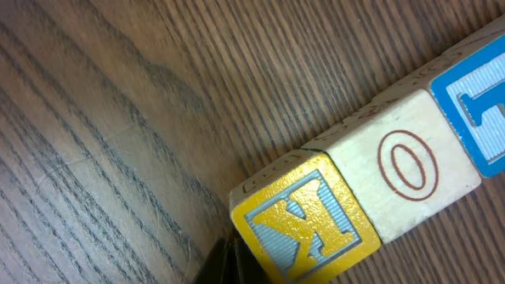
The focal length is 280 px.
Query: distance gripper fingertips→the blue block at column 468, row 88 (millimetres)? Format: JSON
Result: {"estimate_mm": 86}
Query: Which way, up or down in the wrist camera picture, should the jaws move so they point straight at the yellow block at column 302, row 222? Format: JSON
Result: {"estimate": "up"}
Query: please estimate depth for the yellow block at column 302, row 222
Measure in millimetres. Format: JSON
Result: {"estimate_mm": 77}
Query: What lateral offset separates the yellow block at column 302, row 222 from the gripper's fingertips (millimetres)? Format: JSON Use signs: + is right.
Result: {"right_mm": 20}
